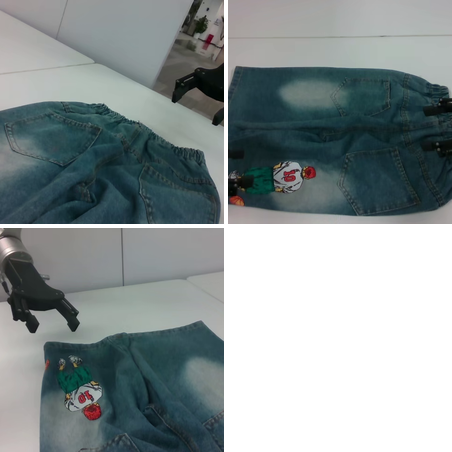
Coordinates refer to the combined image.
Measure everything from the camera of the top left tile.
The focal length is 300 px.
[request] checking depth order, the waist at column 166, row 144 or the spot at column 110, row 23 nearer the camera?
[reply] the waist at column 166, row 144
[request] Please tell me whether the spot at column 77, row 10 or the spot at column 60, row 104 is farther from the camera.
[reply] the spot at column 77, row 10
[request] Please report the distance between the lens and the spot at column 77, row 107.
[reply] 53.4 centimetres
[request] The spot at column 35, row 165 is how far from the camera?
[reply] 37.1 centimetres
